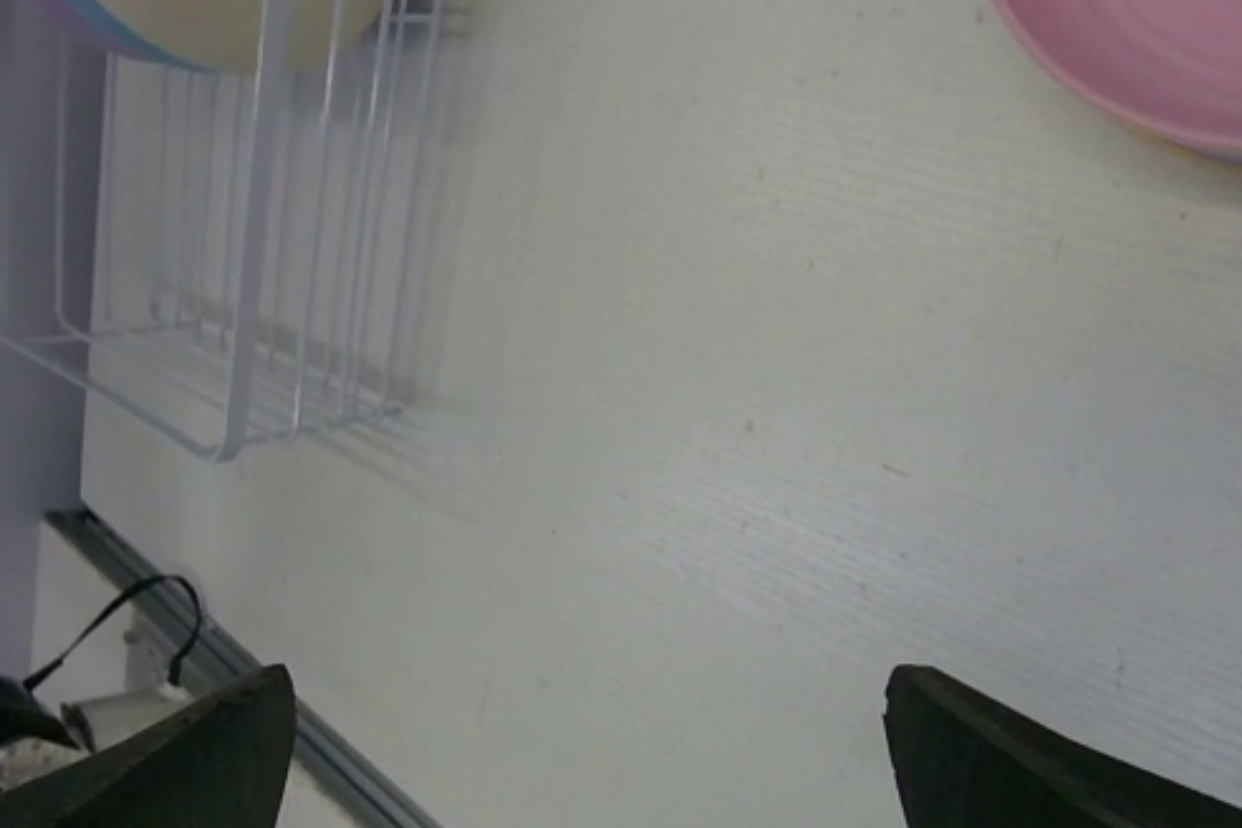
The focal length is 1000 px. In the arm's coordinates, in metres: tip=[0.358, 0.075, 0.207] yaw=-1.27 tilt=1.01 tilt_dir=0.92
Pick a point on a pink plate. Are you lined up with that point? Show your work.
Pink plate: pixel (1218, 23)
Where the gripper would land if it went straight down: (1062, 563)
Error right in the image ≈ 0.043 m
Error up in the image ≈ 0.143 m
Image right, in the arm's axes = (cos(yaw), sin(yaw)) = (cos(-1.27), sin(-1.27)) = (0.296, -0.955)
Image up, in the arm's axes = (-sin(yaw), cos(yaw)) = (0.955, 0.296)
Move = error right × image right + error up × image up = 0.043 × (0.296, -0.955) + 0.143 × (0.955, 0.296) = (0.149, 0.001) m
Target = tip + move = (0.358, 0.075) + (0.149, 0.001) = (0.507, 0.076) m
Length of the move = √(0.149² + 0.001²) = 0.149 m
Lined up (within 0.02 m)? 0.149 ≥ 0.02, so no
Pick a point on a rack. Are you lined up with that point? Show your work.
Rack: pixel (258, 276)
Where the gripper would land if it went straight down: (1062, 563)
Error right in the image ≈ -0.300 m
Error up in the image ≈ 0.114 m
Image right, in the arm's axes = (cos(yaw), sin(yaw)) = (cos(-1.27), sin(-1.27)) = (0.296, -0.955)
Image up, in the arm's axes = (-sin(yaw), cos(yaw)) = (0.955, 0.296)
Move = error right × image right + error up × image up = -0.300 × (0.296, -0.955) + 0.114 × (0.955, 0.296) = (0.020, 0.320) m
Target = tip + move = (0.358, 0.075) + (0.020, 0.320) = (0.378, 0.395) m
Length of the move = √(0.020² + 0.320²) = 0.321 m
Lined up (within 0.02 m)? 0.321 ≥ 0.02, so no
